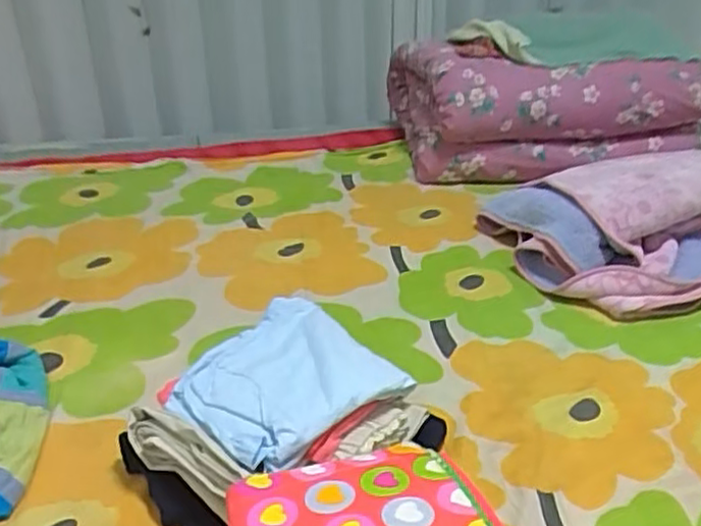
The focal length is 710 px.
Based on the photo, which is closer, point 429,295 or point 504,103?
point 429,295

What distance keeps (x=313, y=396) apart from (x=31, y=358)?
49.9 centimetres

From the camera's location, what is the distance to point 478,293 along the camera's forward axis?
46.07 inches

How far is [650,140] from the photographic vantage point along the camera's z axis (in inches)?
57.37

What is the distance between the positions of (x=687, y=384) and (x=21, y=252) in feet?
3.945

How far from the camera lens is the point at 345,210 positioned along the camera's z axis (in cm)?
150.2

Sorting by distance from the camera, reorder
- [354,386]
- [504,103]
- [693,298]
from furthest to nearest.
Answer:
[504,103], [693,298], [354,386]

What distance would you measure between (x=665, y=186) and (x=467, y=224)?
362 mm

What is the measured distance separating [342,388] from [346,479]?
14.6cm

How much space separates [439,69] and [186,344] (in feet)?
2.331

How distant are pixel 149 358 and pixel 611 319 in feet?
2.326

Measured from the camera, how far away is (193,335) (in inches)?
43.85

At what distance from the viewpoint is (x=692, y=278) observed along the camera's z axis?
1108mm

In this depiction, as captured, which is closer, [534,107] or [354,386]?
[354,386]

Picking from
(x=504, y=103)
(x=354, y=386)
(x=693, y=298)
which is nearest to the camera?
(x=354, y=386)

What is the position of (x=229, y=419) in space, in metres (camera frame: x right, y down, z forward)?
(-0.133, 0.173, 0.792)

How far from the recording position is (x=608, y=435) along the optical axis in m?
0.880

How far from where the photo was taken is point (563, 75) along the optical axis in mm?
1348

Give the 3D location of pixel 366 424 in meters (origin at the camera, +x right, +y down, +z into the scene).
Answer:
(0.019, 0.188, 0.830)

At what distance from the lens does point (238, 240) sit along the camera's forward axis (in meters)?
1.369

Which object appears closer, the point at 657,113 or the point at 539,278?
the point at 539,278

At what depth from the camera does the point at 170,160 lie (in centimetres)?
173.1

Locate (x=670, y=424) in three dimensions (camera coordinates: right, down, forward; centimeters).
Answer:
(39.9, 20.1, 87.8)
